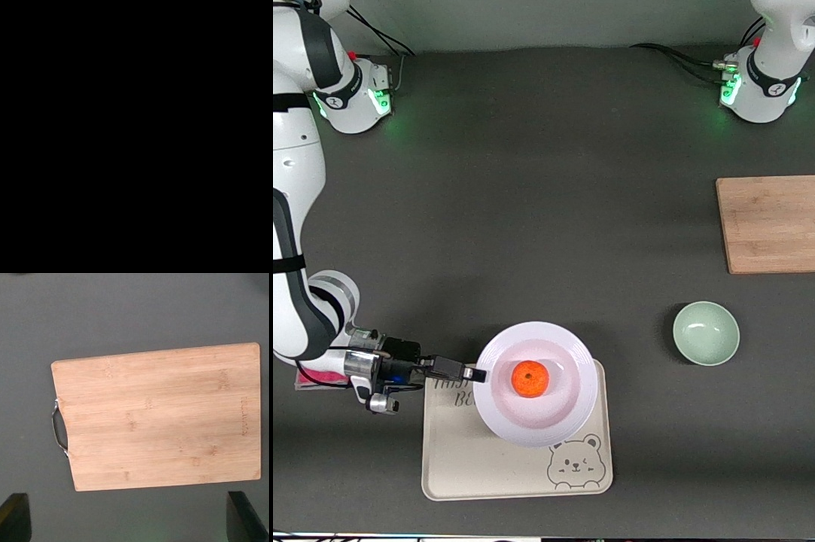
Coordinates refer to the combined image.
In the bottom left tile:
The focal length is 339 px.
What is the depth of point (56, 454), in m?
0.599
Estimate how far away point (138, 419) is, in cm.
56.2
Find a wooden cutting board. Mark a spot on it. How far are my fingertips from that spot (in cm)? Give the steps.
Where the fingertips would meet: pixel (129, 513), depth ≈ 16.4 cm
Wooden cutting board: pixel (157, 416), depth ≈ 55.9 cm
Ahead = object depth - fingertip depth = 55.9 - 16.4 = 39.5 cm
Right of the fingertips ≈ 2.1 cm
Down from the fingertips ≈ -1.3 cm
Distance = √(ahead² + right² + down²) = √(39.5² + 2.1² + (-1.3)²) = 39.6 cm
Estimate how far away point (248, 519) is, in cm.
12.2
